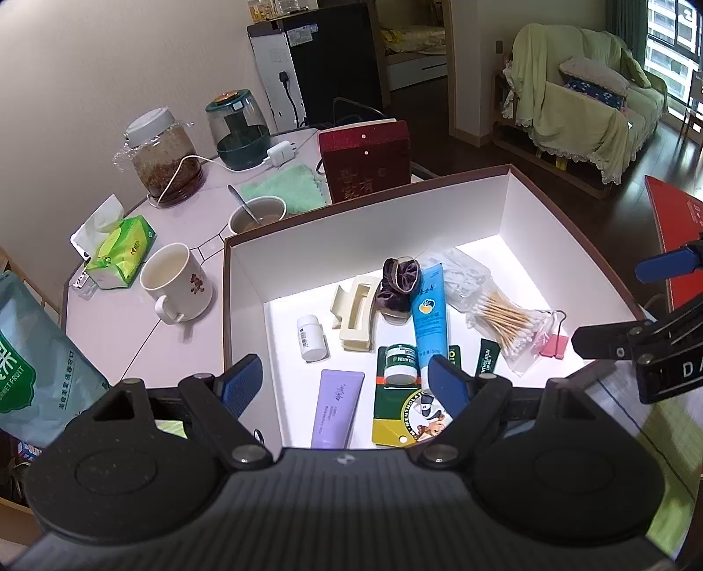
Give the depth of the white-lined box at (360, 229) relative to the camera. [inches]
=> 14.2 in
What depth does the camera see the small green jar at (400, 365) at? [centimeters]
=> 30.2 cm
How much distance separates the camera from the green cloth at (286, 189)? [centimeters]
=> 53.8 cm
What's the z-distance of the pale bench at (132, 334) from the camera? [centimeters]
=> 42.9 cm
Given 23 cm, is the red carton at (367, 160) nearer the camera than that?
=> no
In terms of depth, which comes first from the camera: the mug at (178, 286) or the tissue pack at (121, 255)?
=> the mug
